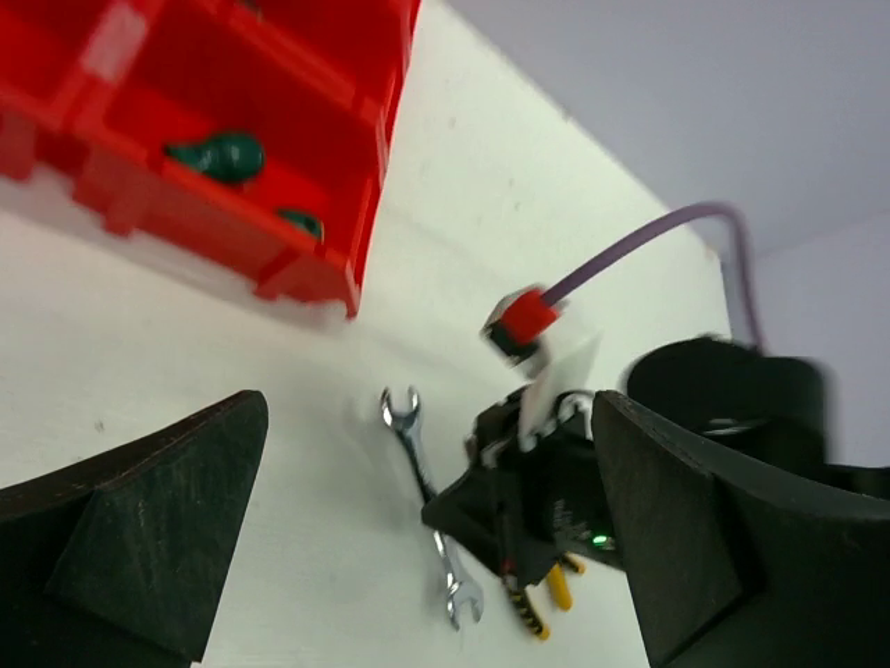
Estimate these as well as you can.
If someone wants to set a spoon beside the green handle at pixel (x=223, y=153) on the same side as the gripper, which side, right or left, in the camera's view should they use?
Right.
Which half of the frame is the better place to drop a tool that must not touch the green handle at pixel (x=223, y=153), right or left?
Right.
